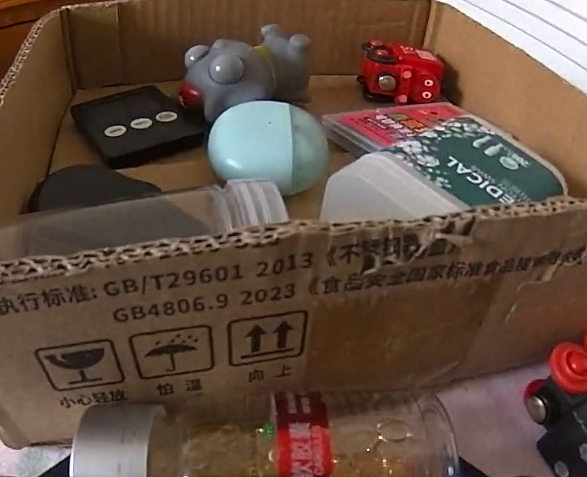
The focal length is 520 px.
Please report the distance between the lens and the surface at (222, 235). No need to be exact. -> 0.11 meters
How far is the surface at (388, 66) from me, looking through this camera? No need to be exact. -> 0.30 meters
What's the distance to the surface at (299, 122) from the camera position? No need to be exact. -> 0.23 meters
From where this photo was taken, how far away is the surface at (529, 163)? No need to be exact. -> 0.19 meters
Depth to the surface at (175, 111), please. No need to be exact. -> 0.26 meters
